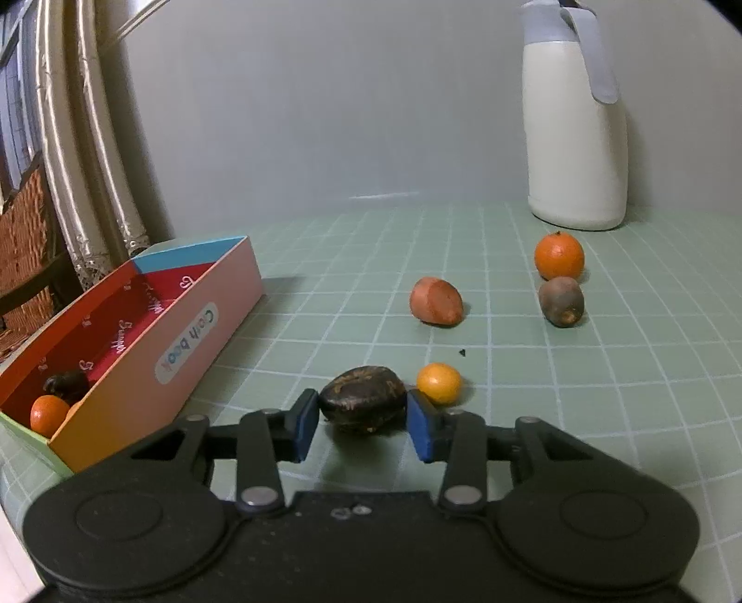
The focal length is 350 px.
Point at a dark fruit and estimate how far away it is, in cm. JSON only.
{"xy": [362, 405], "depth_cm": 12.8}
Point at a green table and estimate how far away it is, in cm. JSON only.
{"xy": [603, 394], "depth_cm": 14.4}
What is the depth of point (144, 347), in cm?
16.8
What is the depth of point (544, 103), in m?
0.268
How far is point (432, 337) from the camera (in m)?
0.216
